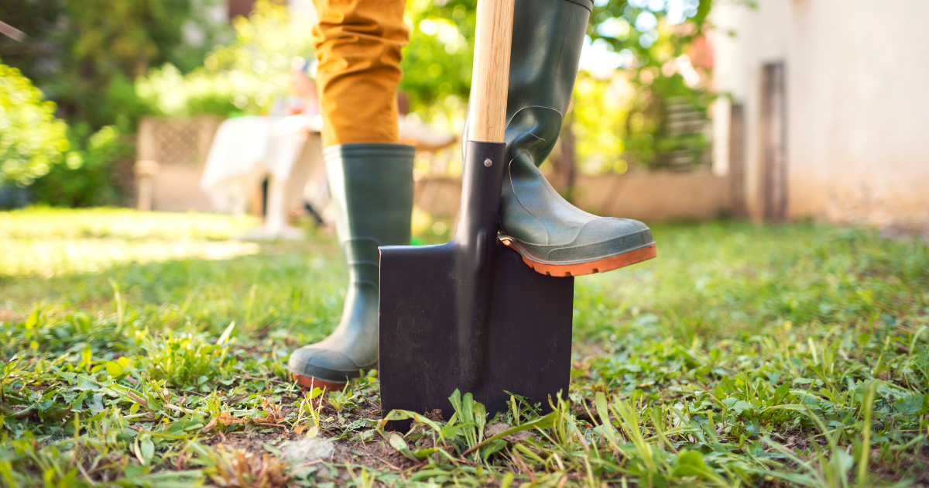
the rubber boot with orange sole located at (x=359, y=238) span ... 36 centimeters
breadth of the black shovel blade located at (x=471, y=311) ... 23 centimeters
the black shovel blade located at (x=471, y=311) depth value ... 73 centimeters
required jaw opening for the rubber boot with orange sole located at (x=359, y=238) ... 9 centimeters
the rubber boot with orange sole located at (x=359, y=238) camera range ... 90 centimeters
